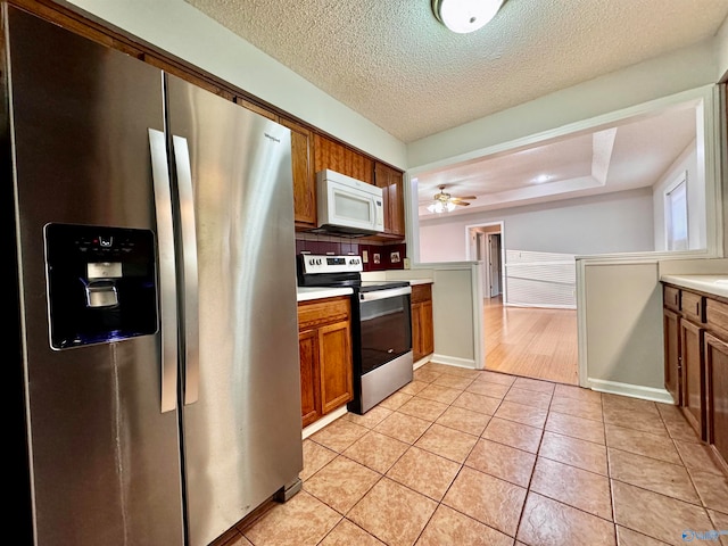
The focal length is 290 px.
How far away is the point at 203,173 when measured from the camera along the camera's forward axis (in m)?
0.99

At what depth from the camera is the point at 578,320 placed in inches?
92.7

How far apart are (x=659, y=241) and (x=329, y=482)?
6515 millimetres

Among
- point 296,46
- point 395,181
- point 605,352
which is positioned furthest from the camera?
point 395,181

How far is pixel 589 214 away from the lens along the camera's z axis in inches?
229

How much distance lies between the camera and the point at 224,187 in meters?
1.05

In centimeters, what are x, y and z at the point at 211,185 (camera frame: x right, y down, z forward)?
(-53, -30, 101)

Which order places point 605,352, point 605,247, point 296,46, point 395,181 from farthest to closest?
point 605,247 > point 395,181 > point 605,352 > point 296,46

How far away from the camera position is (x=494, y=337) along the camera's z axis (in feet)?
13.0

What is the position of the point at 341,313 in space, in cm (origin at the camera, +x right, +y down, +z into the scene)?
(-15, 27, 194)

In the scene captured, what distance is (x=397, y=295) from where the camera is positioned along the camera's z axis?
2383 mm

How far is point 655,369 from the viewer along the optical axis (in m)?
2.06

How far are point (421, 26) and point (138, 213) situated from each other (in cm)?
173

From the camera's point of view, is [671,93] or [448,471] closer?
[448,471]

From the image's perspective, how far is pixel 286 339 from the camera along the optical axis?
127 cm

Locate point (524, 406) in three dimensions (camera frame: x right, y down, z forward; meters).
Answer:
(1.13, 0.94, 2.04)

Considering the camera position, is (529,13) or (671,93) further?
(671,93)

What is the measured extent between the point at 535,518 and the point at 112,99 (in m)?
2.03

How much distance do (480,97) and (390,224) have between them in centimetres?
130

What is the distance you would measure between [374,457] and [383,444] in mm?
133

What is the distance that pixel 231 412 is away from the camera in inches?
41.8

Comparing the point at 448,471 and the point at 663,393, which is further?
the point at 663,393

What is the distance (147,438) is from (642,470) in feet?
6.80
